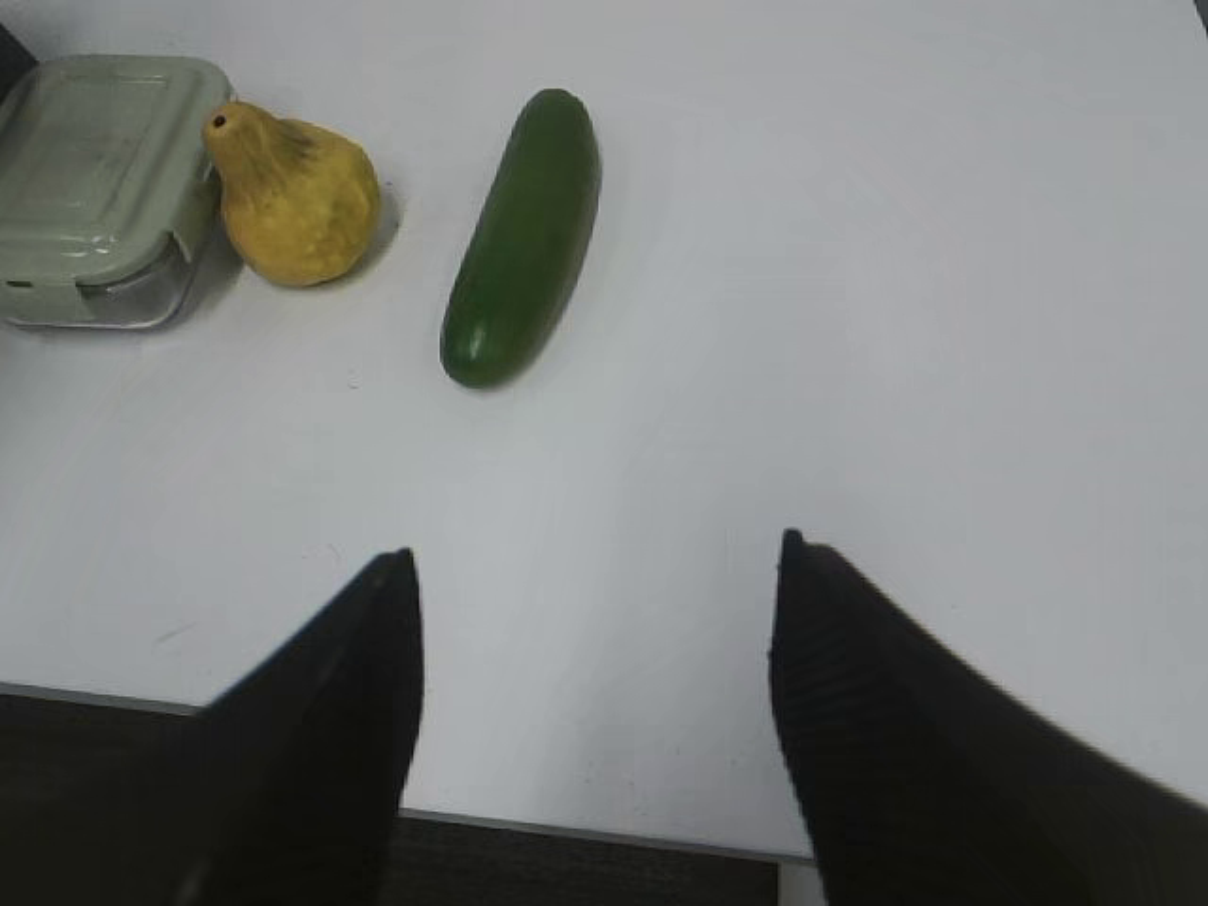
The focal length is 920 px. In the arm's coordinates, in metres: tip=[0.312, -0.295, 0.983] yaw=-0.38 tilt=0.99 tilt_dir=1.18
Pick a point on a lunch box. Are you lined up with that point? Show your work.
Lunch box: at (104, 180)
Spot straight below the gripper: (579, 862)
Offset right in the picture ≈ -0.200 m
Offset up in the picture ≈ 0.255 m
Picture right, in the arm's axes = (cos(yaw), sin(yaw)) = (cos(-0.38), sin(-0.38)) = (0.929, -0.371)
Picture up, in the arm's axes = (-sin(yaw), cos(yaw)) = (0.371, 0.929)
Move = offset right × picture right + offset up × picture up = -0.200 × (0.929, -0.371) + 0.255 × (0.371, 0.929) = (-0.091, 0.311) m
Target = tip + move = (0.312, -0.295) + (-0.091, 0.311) = (0.221, 0.016) m
Length of the move = √((-0.091)² + 0.311²) = 0.324 m
Lined up (within 0.02 m)? 0.324 ≥ 0.02, so no
